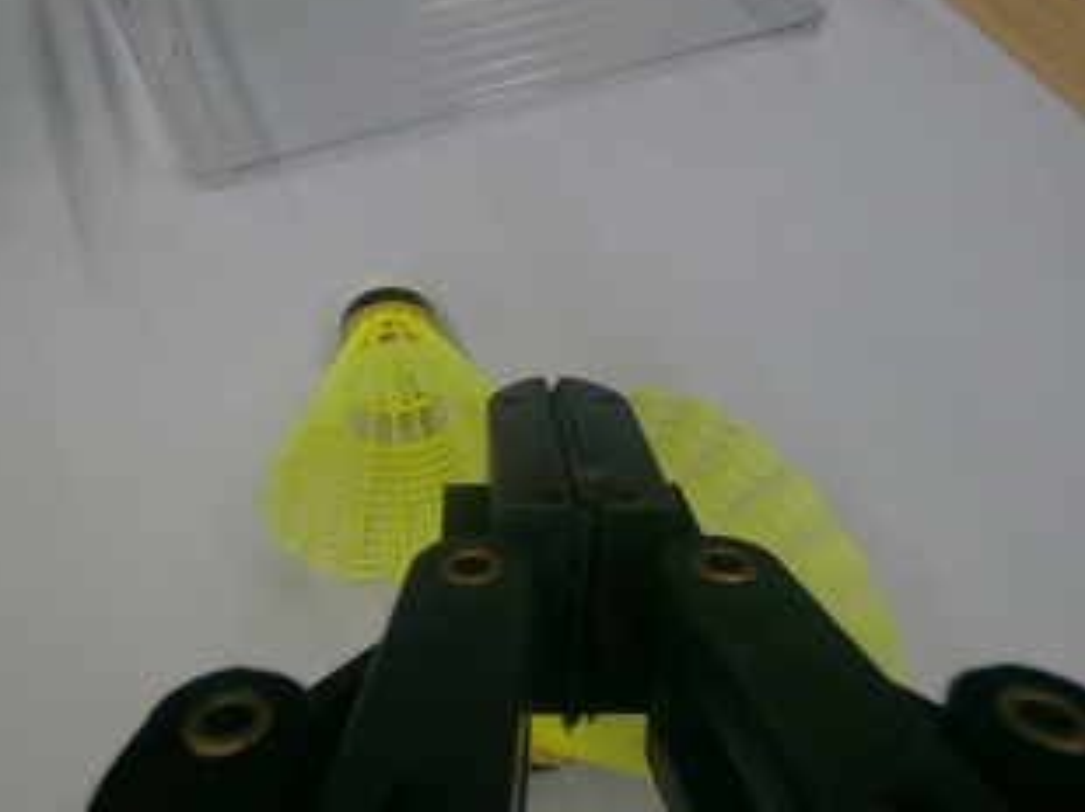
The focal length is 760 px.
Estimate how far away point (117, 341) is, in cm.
22.3
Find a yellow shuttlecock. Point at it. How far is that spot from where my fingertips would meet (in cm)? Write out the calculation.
Where the fingertips would meet: pixel (549, 436), depth ≈ 11.2 cm
Yellow shuttlecock: pixel (390, 435), depth ≈ 20.5 cm
Forward = object depth - fingertip depth = 20.5 - 11.2 = 9.3 cm
Right of the fingertips ≈ -3.5 cm
Down from the fingertips ≈ 0.5 cm
Distance = √(forward² + right² + down²) = √(9.3² + (-3.5)² + 0.5²) = 9.9 cm
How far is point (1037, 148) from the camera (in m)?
0.274
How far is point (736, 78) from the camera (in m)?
0.286
